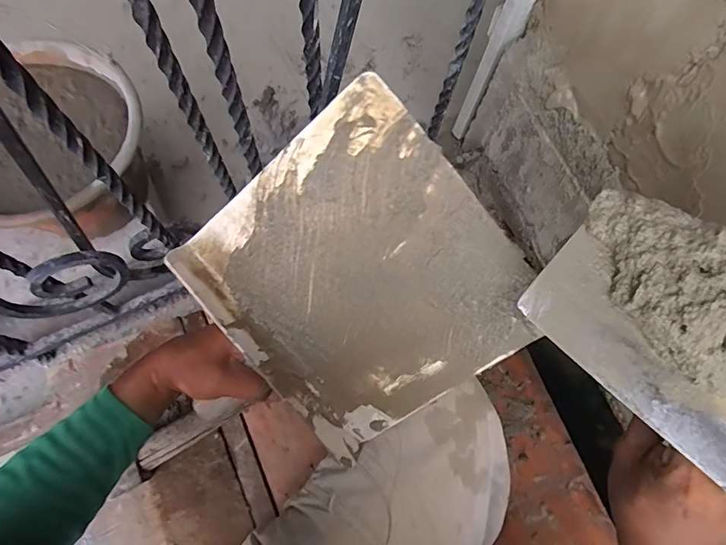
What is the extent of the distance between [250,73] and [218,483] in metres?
0.71

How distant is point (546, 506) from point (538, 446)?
0.10 metres

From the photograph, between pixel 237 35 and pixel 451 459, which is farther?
pixel 237 35

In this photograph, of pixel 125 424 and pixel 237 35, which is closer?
pixel 125 424

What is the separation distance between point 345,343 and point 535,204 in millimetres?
368

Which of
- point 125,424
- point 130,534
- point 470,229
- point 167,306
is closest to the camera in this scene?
point 470,229

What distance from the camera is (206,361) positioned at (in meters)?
0.39

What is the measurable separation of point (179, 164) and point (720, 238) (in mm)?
801

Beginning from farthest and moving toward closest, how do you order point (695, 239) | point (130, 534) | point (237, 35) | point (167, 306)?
point (237, 35)
point (167, 306)
point (130, 534)
point (695, 239)

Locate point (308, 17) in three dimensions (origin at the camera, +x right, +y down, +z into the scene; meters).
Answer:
(-0.040, -0.188, 0.325)

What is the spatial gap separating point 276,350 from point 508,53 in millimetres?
455

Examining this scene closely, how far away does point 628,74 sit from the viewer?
1.412 feet

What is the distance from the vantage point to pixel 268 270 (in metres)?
0.39

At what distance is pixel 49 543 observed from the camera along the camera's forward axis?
0.36 meters

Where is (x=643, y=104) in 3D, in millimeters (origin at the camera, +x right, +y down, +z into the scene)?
(274, -164, 428)

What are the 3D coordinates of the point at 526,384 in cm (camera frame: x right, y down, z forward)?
(30.9, 21.1, 82.8)

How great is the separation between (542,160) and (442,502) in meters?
0.42

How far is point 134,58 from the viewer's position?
0.87 meters

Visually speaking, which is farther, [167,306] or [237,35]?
[237,35]

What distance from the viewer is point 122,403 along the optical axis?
38.8 cm

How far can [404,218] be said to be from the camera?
1.154ft

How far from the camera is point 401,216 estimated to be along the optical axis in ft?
1.16

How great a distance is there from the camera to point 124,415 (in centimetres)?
38.7
